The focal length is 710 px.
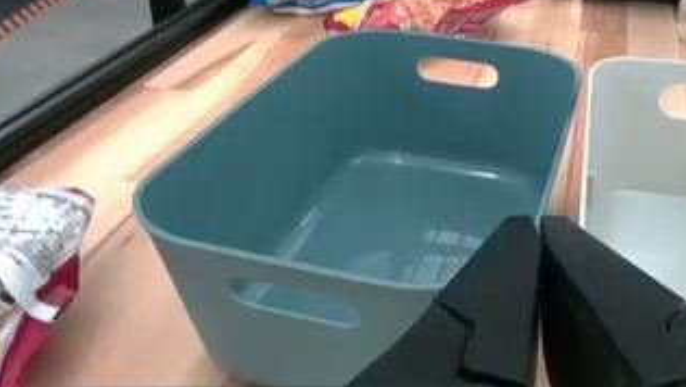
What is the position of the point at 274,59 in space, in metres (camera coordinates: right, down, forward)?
(-0.053, -0.108, 0.575)

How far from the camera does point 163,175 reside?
288mm

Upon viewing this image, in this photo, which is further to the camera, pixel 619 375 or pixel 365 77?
pixel 365 77

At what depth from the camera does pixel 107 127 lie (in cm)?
49.4

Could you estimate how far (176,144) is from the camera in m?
0.472

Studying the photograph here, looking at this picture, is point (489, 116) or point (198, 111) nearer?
point (489, 116)

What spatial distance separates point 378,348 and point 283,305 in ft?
0.131

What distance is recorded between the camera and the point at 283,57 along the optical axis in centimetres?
57.8

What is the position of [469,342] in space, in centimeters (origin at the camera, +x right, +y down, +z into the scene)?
(1.2, 1.4, 6.6)

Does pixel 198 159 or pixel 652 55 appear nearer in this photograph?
pixel 198 159

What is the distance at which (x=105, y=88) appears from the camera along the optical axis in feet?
1.742

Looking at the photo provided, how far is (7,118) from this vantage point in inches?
18.96

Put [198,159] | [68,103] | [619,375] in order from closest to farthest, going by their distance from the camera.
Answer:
[619,375], [198,159], [68,103]

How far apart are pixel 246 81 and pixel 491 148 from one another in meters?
0.221

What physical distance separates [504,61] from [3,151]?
30.4 cm

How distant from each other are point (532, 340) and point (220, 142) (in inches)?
10.51

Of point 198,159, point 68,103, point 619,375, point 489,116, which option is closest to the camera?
point 619,375

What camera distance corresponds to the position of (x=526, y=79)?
0.376m

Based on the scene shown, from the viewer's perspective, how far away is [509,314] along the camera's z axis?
72 mm

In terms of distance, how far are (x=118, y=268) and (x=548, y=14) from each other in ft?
1.459

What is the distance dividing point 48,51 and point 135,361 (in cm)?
277.5

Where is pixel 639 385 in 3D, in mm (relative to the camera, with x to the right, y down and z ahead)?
(26, 17, 59)

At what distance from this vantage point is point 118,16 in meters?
3.095
